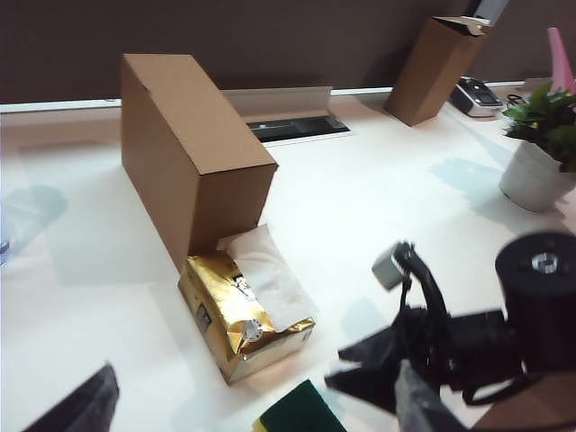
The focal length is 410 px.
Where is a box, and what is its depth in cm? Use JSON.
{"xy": [201, 171], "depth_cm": 39.3}
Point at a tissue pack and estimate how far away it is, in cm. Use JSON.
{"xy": [235, 324], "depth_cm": 41.8}
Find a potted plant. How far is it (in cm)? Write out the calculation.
Pixel: (538, 175)
Edge pixels: (537, 88), (537, 211)
Span in the image = 211 - 88 = 123 px
Physical span ≈ 26.4 cm
Depth = focal length · physical span / span in the image = 410 · 26.4 / 123 = 88.0 cm
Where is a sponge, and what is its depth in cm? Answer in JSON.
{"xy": [302, 411], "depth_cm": 40.5}
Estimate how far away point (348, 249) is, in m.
0.642
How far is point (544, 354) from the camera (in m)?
0.287
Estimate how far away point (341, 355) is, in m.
0.412
